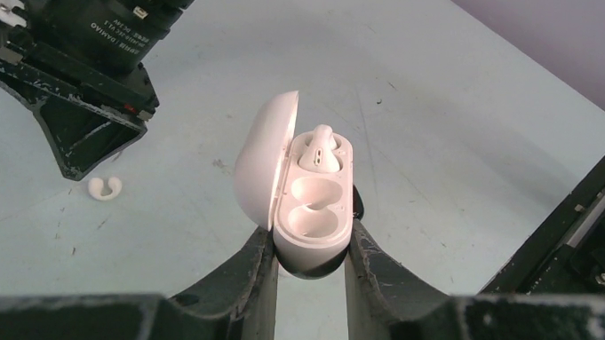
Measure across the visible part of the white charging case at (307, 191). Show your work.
Real span ≈ 5.0 cm
Edge pixels: (255, 118), (346, 245)
Span in the image = √((346 - 255)² + (245 - 118)²) = 156 px
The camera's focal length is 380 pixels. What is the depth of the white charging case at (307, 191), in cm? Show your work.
Distance = focal length · real span / span in the image = 380 · 5.0 / 156 = 12.2 cm
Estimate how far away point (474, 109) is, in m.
0.56
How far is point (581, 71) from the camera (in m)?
0.68
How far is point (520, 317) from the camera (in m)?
0.03
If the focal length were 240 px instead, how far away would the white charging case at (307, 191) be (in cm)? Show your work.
Distance = focal length · real span / span in the image = 240 · 5.0 / 156 = 7.7 cm
